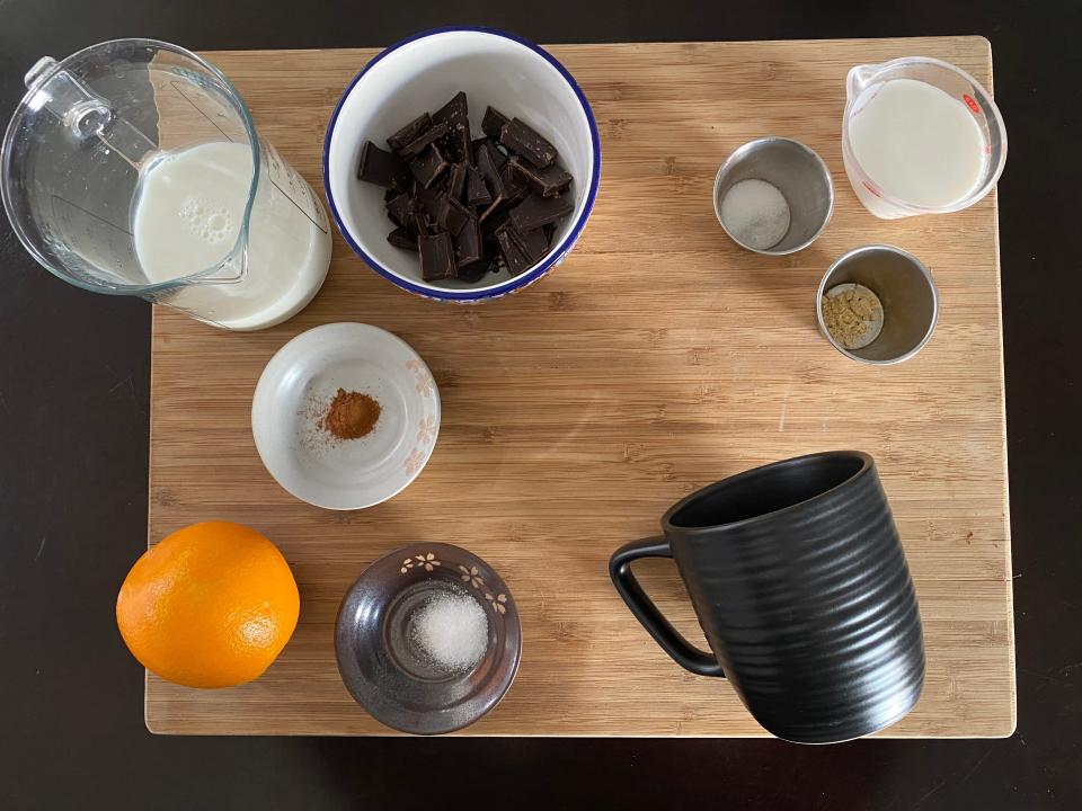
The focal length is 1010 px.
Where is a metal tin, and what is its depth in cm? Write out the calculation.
Position in the image: (787, 180)
Endpoints: (736, 149), (825, 225)
Apparent size = sqrt((825 - 736)^2 + (225 - 149)^2) = 117 px
True size ≈ 5.5 cm
Distance = focal length * true size / apparent size = 1010 * 5.5 / 117 = 47.5 cm
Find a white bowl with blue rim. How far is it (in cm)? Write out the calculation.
Position in the image: (427, 91)
Endpoints: (330, 204), (574, 80)
Apparent size = sqrt((574 - 330)^2 + (204 - 80)^2) = 274 px
True size ≈ 11.7 cm
Distance = focal length * true size / apparent size = 1010 * 11.7 / 274 = 43.1 cm
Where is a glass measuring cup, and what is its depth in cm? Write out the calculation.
Position in the image: (952, 88)
Endpoints: (842, 122), (1005, 139)
Apparent size = sqrt((1005 - 842)^2 + (139 - 122)^2) = 164 px
True size ≈ 7.6 cm
Distance = focal length * true size / apparent size = 1010 * 7.6 / 164 = 46.8 cm
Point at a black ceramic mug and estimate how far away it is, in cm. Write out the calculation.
Position in the image: (794, 595)
Endpoints: (703, 489), (899, 716)
Apparent size = sqrt((899 - 703)^2 + (716 - 489)^2) = 300 px
True size ≈ 11.5 cm
Distance = focal length * true size / apparent size = 1010 * 11.5 / 300 = 38.7 cm
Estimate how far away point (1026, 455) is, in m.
0.62
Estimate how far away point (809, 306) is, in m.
0.48
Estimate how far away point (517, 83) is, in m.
0.44
